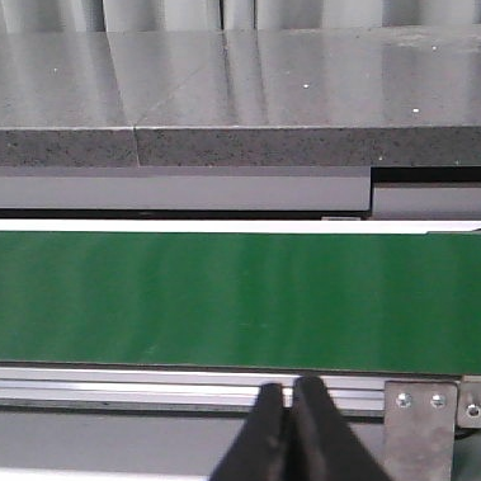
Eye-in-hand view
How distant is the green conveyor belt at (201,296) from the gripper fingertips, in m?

0.250

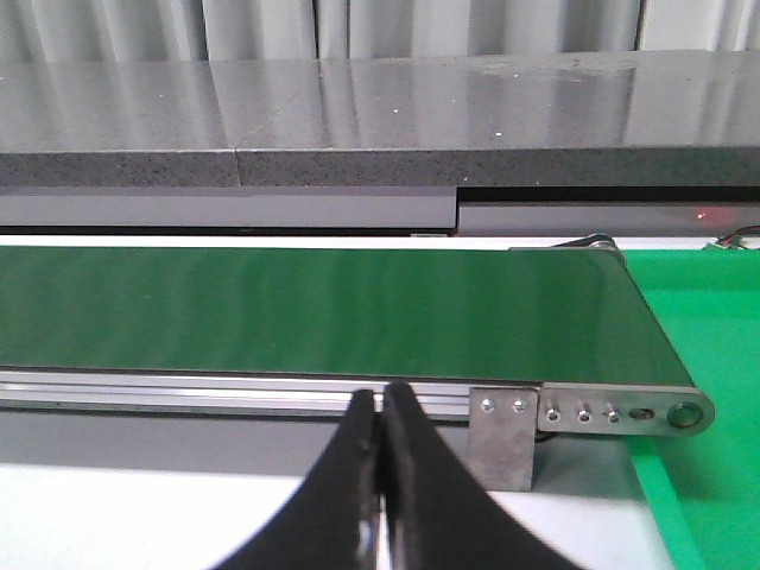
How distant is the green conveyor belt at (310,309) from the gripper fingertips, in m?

0.246

